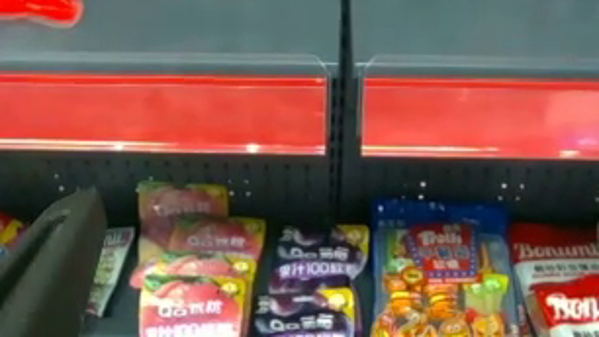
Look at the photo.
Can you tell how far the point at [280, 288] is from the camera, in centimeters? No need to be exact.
The depth is 71 cm.
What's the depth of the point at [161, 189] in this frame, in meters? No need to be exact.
Approximately 0.80 m.
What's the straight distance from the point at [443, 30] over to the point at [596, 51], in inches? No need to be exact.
Approximately 3 in.
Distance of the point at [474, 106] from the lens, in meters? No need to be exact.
Estimated at 0.34 m.
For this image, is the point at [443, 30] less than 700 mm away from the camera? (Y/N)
Y
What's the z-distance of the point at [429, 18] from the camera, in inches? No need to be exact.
Around 15 in.
